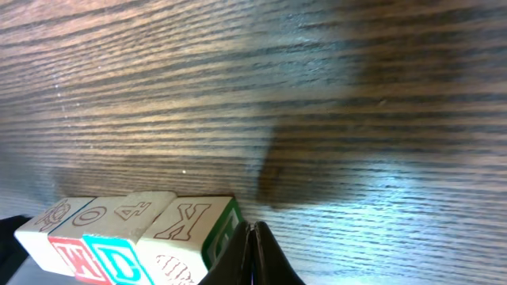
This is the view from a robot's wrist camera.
Along the line the hand is pointing, how far ahead of the fingertips does the block located at (32,233) lie? [centimetres] Number only.
2.4

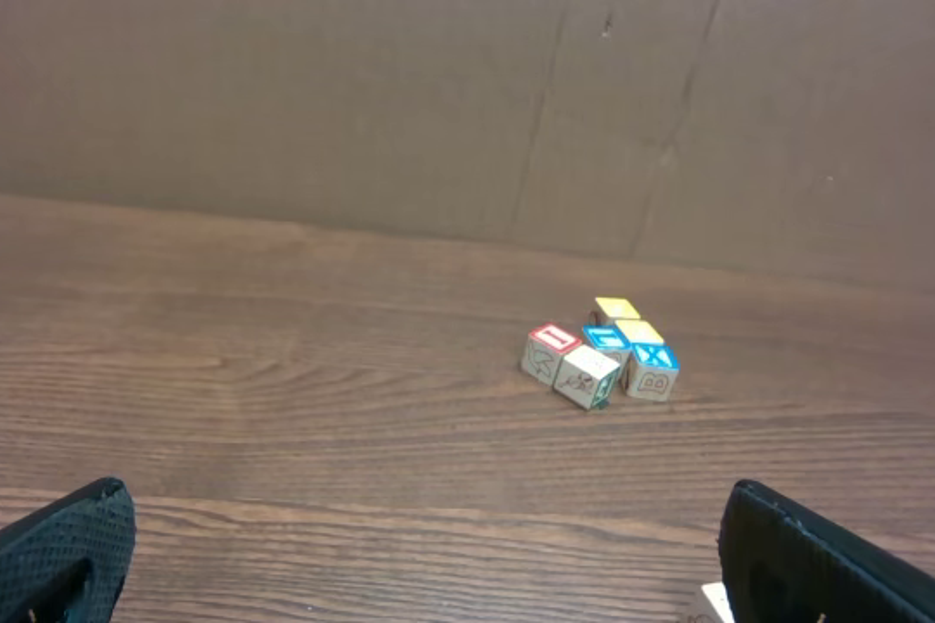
Along the line the hand is pointing, how far ahead of the fingertips does the block located at (549,343) lie? [centimetres] Number only.
28.4

